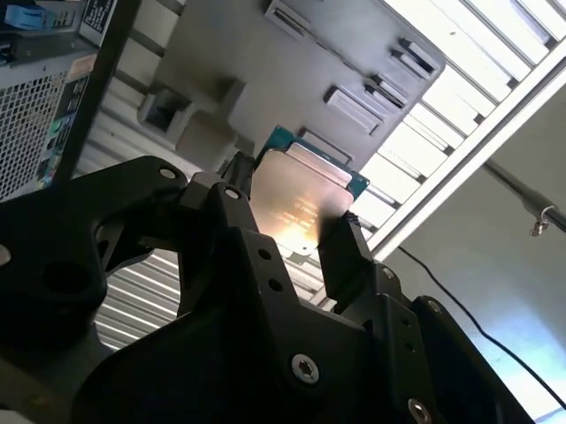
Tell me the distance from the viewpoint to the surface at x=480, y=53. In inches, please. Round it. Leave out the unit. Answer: 12
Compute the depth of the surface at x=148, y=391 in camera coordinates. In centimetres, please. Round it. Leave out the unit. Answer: 6
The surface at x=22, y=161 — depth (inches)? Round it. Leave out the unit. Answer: 11
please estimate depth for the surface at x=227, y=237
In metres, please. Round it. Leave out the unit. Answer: 0.09
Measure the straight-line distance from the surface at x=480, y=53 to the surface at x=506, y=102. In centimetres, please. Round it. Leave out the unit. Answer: 6
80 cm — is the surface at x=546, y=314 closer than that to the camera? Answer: no
